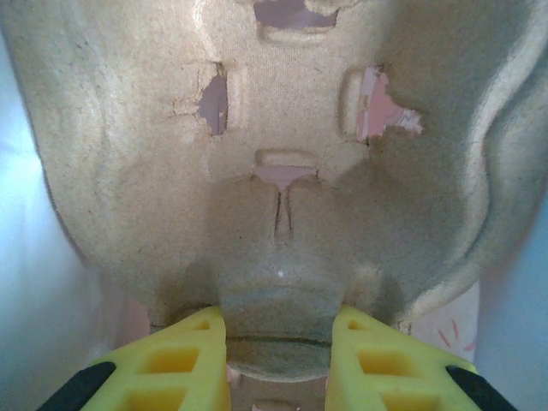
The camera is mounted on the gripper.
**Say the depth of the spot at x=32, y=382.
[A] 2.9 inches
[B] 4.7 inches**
A

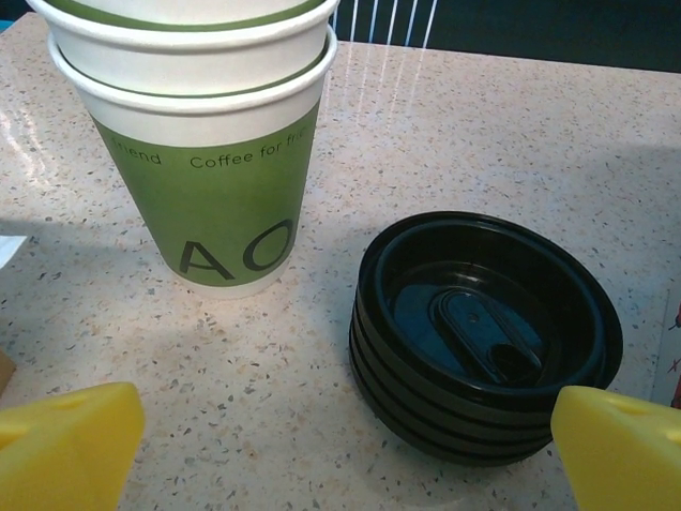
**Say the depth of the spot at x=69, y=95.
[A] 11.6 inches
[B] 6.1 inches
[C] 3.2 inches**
A

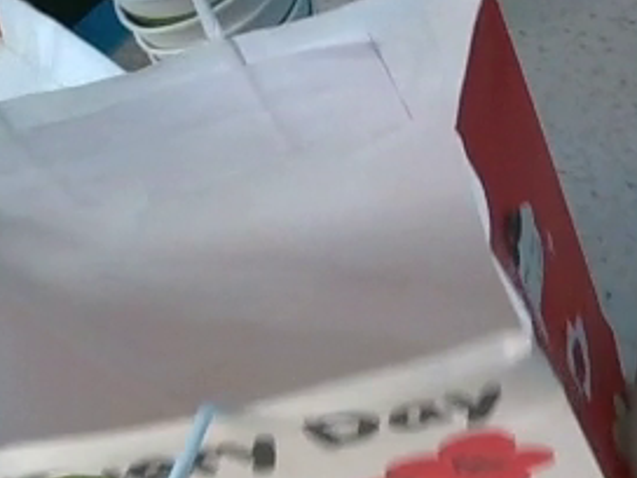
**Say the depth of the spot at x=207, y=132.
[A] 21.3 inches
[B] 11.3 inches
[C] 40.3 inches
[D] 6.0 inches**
B

